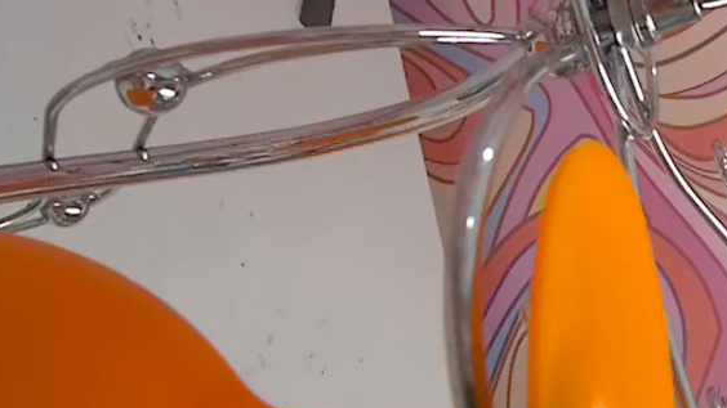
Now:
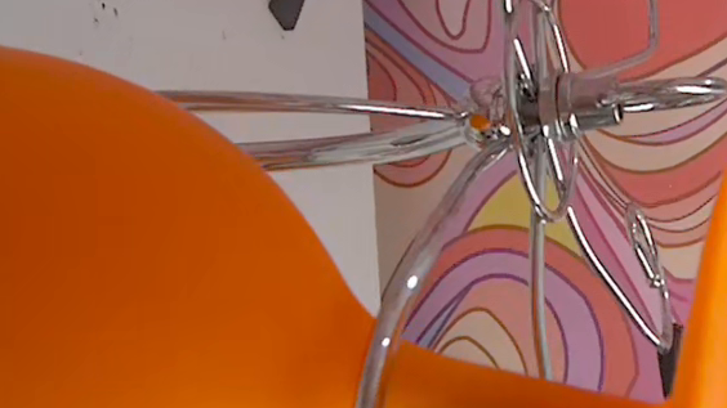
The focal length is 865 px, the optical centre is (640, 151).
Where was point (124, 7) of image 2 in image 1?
[159, 36]
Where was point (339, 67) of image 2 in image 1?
[377, 72]
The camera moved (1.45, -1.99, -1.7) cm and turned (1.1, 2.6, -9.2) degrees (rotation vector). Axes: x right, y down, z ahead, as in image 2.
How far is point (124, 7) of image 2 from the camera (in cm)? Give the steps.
Same point in image 1: (159, 36)
Lens distortion: small, but non-square pixels can throw off triangulation
Depth ≈ 51.7 cm
